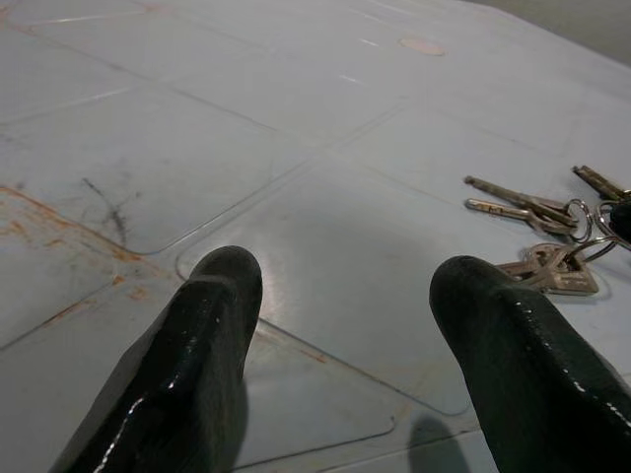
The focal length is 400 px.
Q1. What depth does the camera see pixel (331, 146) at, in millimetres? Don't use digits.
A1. two hundred twelve millimetres

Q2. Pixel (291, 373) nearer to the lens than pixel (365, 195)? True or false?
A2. true

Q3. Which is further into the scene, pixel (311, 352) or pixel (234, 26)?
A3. pixel (234, 26)

